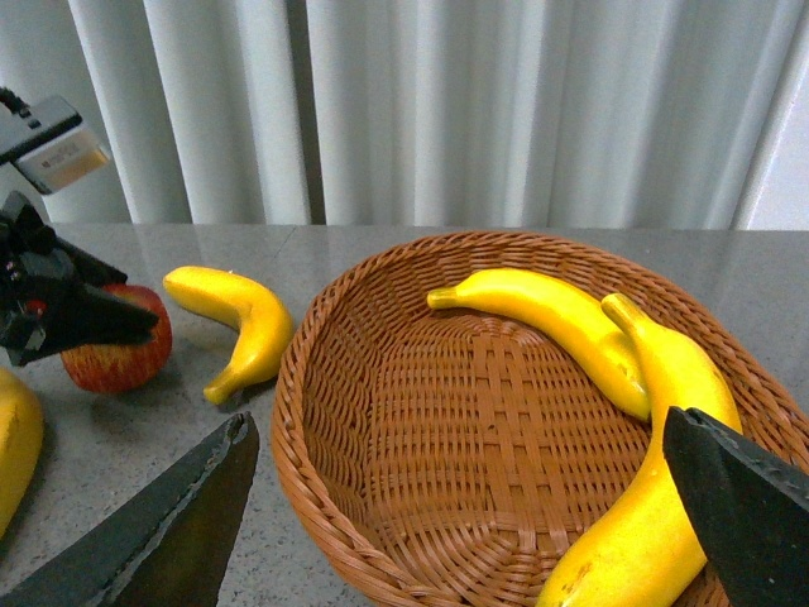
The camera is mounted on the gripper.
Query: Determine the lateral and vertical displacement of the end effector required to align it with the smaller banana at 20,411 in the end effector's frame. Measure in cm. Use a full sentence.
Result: To line the gripper up with the smaller banana at 20,411 in its own frame, it should move 22.9 centimetres left and 12.4 centimetres down.
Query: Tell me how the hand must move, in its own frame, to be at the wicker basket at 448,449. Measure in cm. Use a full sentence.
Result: The fingertips will meet the wicker basket at 448,449 after a gripper-frame move of 1.6 centimetres right, 14.5 centimetres down and 13.5 centimetres forward.
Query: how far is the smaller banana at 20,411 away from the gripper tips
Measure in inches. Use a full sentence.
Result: The straight-line distance between the gripper tips and the smaller banana at 20,411 is 11.7 inches.
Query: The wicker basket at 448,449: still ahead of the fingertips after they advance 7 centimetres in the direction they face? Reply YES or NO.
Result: YES
